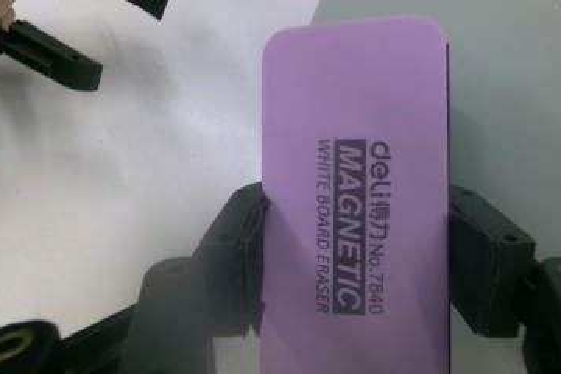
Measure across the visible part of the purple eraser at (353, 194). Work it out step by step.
Physical size ~ 4.5 cm
Edges: (267, 194), (448, 194)
Size in the image = 448 - 267 = 181 px
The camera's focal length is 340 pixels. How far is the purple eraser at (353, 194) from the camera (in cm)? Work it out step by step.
Depth = focal length * physical size / size in the image = 340 * 4.5 / 181 = 8.5 cm
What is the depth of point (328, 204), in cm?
8.4
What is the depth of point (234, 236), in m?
0.071
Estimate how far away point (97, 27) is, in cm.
30.6
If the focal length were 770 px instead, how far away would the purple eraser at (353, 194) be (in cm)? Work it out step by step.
Depth = focal length * physical size / size in the image = 770 * 4.5 / 181 = 19.1 cm
